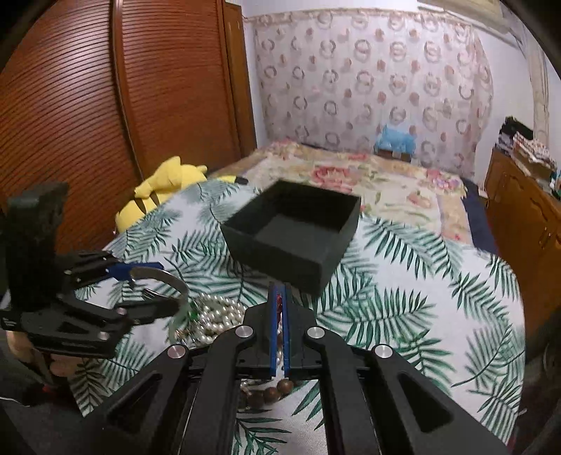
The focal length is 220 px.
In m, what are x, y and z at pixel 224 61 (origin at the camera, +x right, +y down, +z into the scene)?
(-0.339, -1.084, 0.977)

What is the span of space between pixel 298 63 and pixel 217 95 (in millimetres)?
1111

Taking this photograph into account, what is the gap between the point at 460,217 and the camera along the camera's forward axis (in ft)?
2.383

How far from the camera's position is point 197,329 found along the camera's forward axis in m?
0.195

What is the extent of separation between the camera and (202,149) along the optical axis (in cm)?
112.0

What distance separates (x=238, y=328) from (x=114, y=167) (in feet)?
3.349

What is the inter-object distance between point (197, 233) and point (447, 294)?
1.206ft

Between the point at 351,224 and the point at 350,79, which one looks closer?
the point at 351,224

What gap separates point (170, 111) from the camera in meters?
0.846

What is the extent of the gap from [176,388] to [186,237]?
0.305m

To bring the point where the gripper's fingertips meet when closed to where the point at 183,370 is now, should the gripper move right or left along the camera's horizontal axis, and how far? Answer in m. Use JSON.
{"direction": "left", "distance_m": 0.034}

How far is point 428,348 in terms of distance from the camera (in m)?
0.153

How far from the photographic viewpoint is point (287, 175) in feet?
3.704

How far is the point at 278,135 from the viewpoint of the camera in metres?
2.205

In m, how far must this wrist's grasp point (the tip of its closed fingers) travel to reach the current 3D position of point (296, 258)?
0.073

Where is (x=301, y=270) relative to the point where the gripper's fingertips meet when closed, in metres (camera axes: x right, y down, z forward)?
(0.020, -0.004, 0.076)

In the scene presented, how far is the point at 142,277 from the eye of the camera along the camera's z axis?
186mm

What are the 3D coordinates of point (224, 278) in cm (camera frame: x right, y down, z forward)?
(-6.7, 5.1, 25.7)

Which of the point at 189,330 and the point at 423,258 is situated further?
the point at 423,258

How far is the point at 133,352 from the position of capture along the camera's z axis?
0.585ft

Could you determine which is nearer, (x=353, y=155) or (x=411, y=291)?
(x=411, y=291)

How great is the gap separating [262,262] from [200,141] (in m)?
1.108

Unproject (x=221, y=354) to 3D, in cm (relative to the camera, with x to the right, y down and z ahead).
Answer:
(-2.0, 4.1, 6.6)

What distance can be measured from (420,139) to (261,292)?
2.016 metres

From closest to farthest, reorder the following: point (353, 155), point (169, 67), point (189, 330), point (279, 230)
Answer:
point (189, 330) < point (279, 230) < point (169, 67) < point (353, 155)

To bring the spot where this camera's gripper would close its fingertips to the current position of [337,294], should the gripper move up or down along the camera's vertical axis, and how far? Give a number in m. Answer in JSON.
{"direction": "down", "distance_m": 0.027}

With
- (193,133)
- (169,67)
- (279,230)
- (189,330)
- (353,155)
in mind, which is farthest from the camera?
(353,155)
